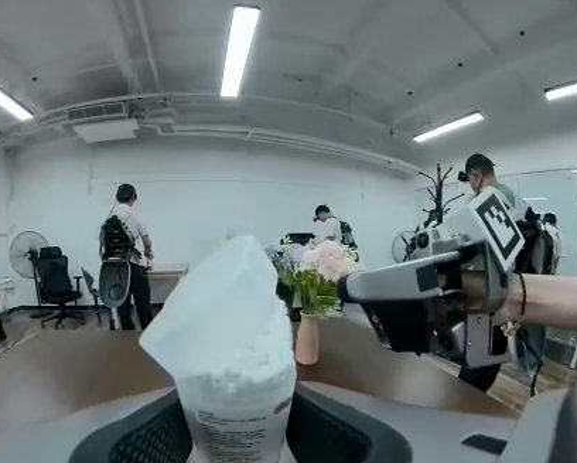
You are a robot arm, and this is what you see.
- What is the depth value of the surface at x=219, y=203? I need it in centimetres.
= 321.7
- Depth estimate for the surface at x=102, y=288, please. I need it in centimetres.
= 129.6
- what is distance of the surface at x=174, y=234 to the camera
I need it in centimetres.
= 290.8
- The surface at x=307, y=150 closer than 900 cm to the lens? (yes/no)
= yes
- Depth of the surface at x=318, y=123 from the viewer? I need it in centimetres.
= 380.1
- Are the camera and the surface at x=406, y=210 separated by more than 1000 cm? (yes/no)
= no
